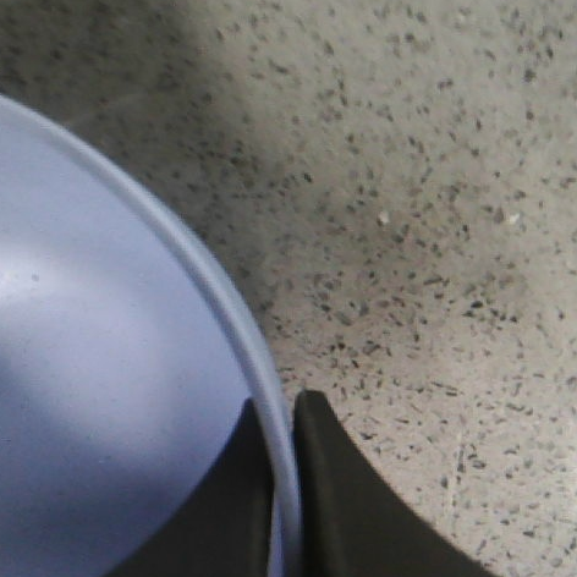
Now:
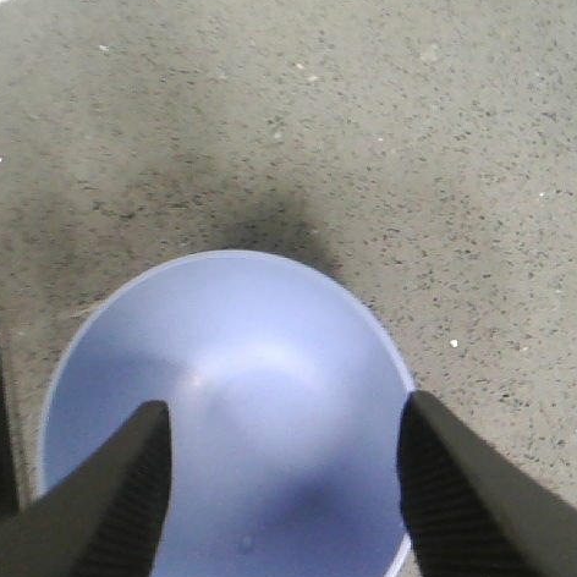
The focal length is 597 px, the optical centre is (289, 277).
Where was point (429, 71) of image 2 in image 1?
out of view
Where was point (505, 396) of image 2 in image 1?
[478, 306]
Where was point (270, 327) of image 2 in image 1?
[38, 219]
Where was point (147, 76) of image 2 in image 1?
out of view
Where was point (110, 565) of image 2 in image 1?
on the gripper
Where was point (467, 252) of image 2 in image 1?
[410, 40]
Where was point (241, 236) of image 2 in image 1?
out of view
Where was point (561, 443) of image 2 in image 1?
[575, 380]
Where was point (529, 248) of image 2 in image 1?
[528, 21]
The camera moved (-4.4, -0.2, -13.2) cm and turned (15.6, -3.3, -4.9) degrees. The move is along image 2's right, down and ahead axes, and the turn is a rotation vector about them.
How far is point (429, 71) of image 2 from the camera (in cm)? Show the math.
In image 1: out of view, so can't triangulate
Estimated depth ~ 31.9 cm
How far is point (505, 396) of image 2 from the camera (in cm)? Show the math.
In image 1: (478, 306)
Lens distortion: small
With the camera's turn undone = (478, 306) rotated by (-15.6, 3.3, 4.9) degrees = (518, 497)
Shift in y = 497 - 396 = 101 px
Pixels from centre = 497 - 277 = 220 px
Depth = (focal length * move down - pixels from centre * move ahead) / shift = (597 * (-0.2) - 220 * (-13.2)) / 101 = (-119.4 - (-2904)) / 101 = 2784.6 / 101 = 27.6 cm
